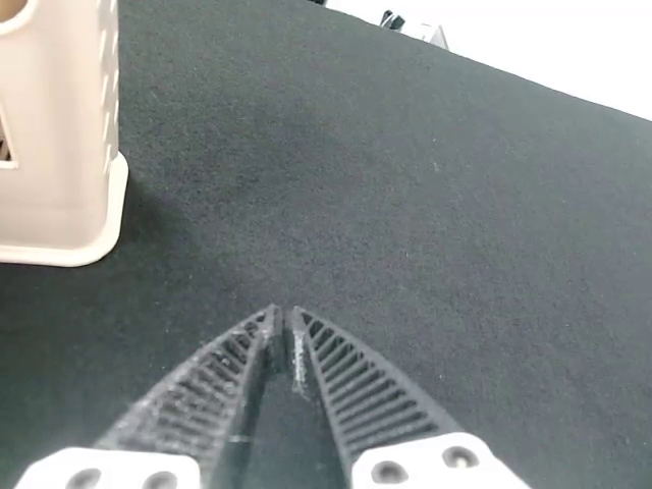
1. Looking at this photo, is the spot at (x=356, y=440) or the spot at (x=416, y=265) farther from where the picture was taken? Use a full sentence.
Out of the spot at (x=356, y=440) and the spot at (x=416, y=265), the one further from the camera is the spot at (x=416, y=265).
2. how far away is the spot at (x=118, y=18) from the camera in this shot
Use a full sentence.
The spot at (x=118, y=18) appears at a camera distance of 276 mm.
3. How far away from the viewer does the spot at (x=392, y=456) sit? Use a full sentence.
Along the camera's viewing axis, the spot at (x=392, y=456) is 77 mm out.
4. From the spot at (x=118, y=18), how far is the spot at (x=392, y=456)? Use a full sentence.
Taking depth into account, the spot at (x=118, y=18) and the spot at (x=392, y=456) are 290 mm apart.
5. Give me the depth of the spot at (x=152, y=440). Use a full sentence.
The spot at (x=152, y=440) has a depth from the camera of 84 mm.
